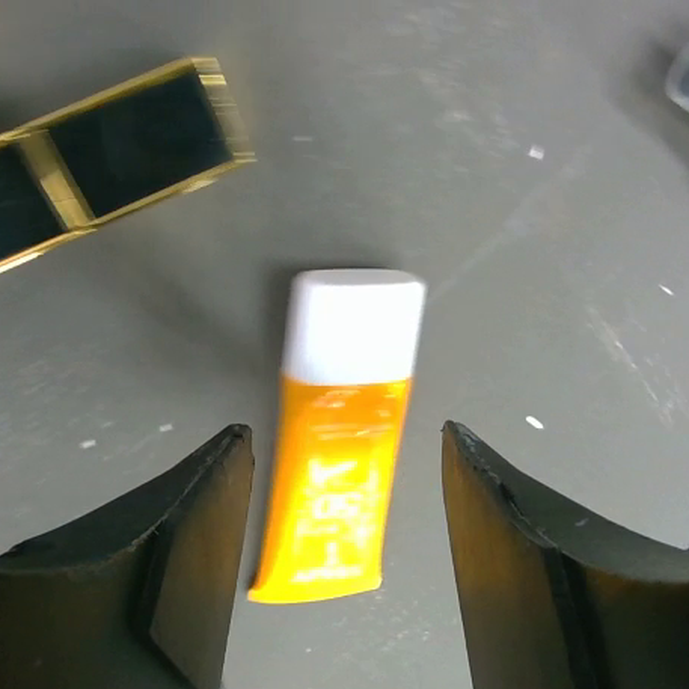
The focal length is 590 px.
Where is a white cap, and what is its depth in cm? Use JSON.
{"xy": [356, 320], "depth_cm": 15.6}
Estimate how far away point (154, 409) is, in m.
0.164
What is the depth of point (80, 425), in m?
0.161
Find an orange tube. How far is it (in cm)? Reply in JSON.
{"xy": [338, 483], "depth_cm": 17.2}
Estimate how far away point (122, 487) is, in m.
0.172
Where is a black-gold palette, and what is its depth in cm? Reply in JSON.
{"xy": [48, 181], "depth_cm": 11.4}
